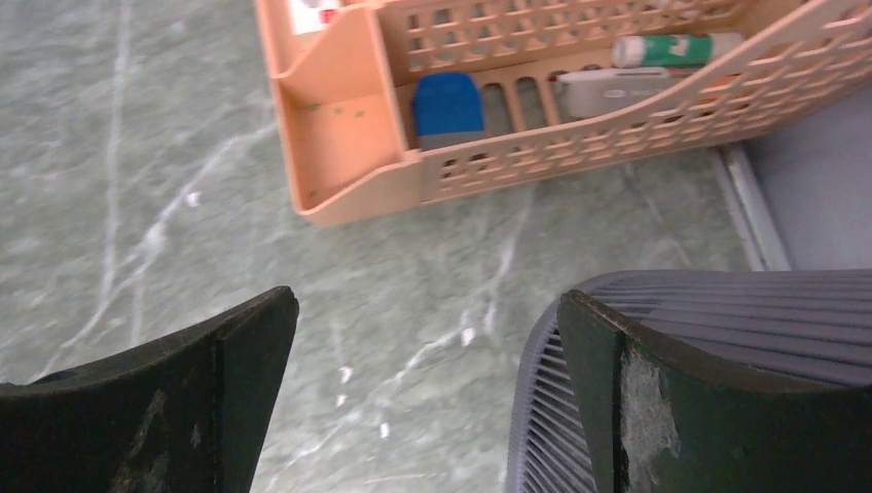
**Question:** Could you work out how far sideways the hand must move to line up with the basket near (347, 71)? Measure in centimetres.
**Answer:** left by 5.2 centimetres

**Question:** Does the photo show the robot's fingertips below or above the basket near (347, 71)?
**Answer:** below

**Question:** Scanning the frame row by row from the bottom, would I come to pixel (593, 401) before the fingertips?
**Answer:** yes

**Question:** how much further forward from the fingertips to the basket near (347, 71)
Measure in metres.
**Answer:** 0.165 metres

